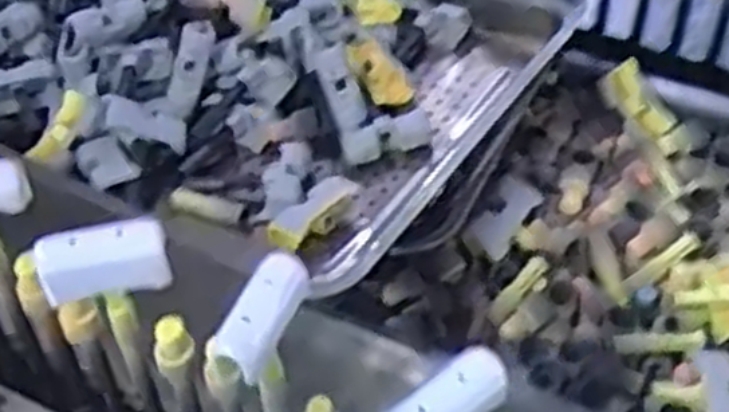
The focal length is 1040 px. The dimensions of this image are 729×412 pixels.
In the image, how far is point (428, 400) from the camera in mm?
542

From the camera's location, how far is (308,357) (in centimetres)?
84.4

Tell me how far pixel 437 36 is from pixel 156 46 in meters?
0.26

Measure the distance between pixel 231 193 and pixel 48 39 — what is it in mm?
245

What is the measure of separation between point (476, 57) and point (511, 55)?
35mm

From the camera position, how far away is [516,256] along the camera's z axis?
2.866 feet

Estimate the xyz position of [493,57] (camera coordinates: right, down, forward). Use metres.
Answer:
(0.119, -0.136, 0.949)

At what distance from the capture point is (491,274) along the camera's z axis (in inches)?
34.33

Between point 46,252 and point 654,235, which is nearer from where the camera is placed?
point 46,252

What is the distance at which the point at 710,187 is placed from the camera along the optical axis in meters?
0.94

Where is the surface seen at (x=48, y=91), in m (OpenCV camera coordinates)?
(-0.285, -0.103, 0.926)

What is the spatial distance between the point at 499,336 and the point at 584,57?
37.8 centimetres

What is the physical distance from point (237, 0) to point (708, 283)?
0.49 metres

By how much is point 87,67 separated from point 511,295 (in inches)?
17.08

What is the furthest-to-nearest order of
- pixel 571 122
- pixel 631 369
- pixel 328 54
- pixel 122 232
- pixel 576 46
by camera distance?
pixel 576 46 > pixel 571 122 > pixel 328 54 > pixel 631 369 > pixel 122 232

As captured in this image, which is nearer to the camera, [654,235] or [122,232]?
[122,232]

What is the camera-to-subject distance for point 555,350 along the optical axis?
2.693 ft

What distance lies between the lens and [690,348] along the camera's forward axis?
819 mm

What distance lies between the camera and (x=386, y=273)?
0.87 meters

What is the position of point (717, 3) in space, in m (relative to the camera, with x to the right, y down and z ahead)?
(0.343, -0.197, 1.010)

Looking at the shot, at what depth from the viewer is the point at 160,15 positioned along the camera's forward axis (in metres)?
0.98

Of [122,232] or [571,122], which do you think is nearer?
[122,232]

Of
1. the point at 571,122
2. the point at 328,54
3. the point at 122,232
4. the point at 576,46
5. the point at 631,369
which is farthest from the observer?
the point at 576,46
